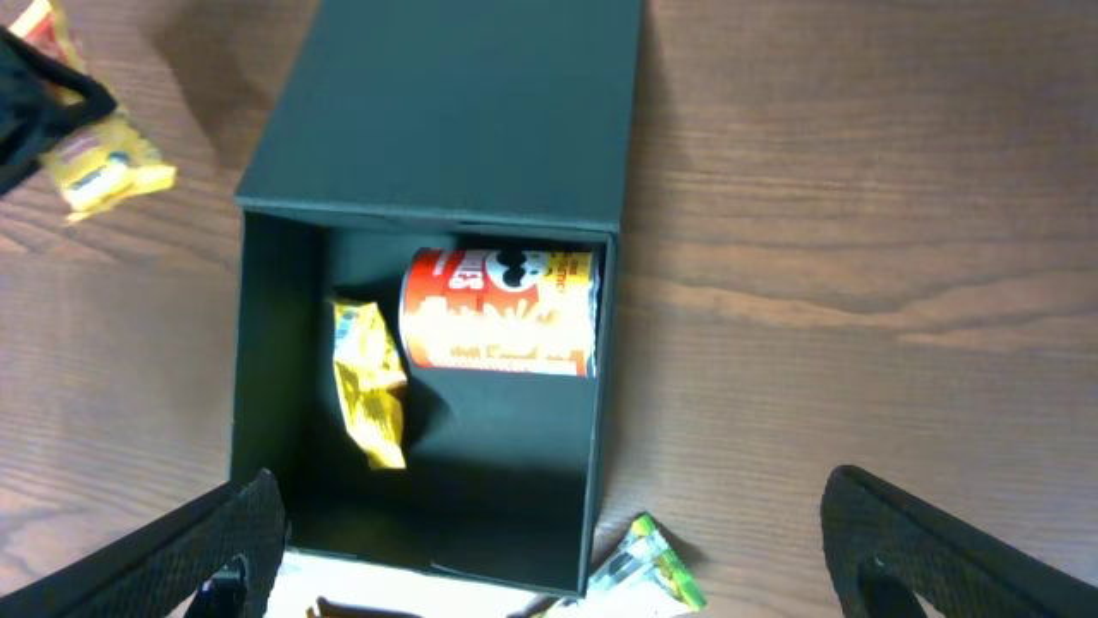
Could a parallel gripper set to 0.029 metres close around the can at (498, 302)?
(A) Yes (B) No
B
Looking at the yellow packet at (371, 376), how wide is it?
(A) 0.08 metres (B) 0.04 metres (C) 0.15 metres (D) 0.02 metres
B
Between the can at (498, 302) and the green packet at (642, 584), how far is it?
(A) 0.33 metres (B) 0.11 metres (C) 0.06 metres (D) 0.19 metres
D
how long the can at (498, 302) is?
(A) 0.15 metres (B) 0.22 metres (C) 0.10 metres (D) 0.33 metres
C
